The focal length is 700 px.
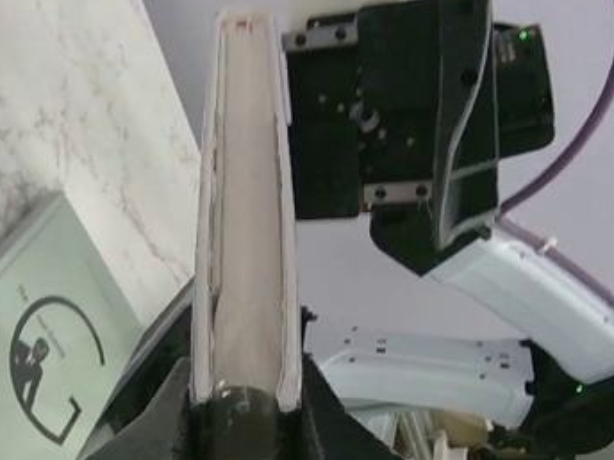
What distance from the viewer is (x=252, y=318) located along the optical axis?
4.72 inches

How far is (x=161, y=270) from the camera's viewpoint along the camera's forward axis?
706mm

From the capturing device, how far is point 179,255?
74.5 centimetres

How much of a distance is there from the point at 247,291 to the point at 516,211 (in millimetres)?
763

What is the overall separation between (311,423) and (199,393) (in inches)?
0.77

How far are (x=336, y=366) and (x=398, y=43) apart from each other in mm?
325

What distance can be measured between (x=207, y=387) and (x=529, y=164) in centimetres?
74.9

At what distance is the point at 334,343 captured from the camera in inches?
23.32

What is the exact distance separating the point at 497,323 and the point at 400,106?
0.66 meters

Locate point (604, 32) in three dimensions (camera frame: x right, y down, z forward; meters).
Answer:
(0.305, -0.203, 0.754)

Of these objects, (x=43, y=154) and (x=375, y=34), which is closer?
(x=375, y=34)

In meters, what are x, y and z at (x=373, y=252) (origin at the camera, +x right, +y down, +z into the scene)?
(0.085, 0.030, 0.918)

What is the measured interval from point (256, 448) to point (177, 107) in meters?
0.75

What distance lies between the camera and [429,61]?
31.8 cm

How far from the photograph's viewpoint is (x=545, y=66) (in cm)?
39.0

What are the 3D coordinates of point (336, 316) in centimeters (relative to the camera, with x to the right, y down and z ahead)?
(3.9, 12.0, 96.5)

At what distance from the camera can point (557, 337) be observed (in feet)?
1.72

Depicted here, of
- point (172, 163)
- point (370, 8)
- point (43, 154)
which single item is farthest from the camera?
point (172, 163)

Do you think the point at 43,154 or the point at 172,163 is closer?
the point at 43,154

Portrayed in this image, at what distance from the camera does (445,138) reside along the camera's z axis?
29.3 cm

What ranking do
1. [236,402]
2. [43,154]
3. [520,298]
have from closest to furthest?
[236,402] < [520,298] < [43,154]

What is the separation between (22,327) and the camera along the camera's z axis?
0.47m

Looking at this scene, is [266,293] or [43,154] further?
[43,154]
